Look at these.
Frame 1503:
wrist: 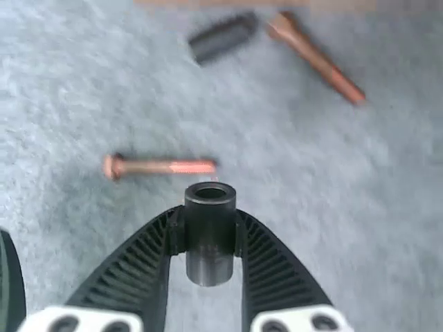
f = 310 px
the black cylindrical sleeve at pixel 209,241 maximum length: 43 mm
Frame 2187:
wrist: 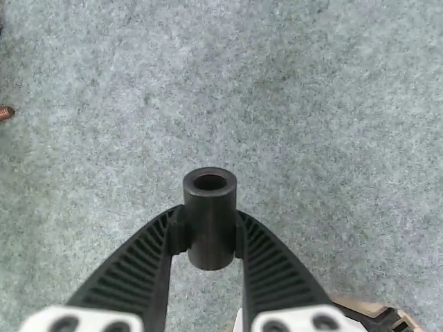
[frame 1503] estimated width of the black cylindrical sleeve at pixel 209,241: 19 mm
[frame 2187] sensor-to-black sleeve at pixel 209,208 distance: 114 mm
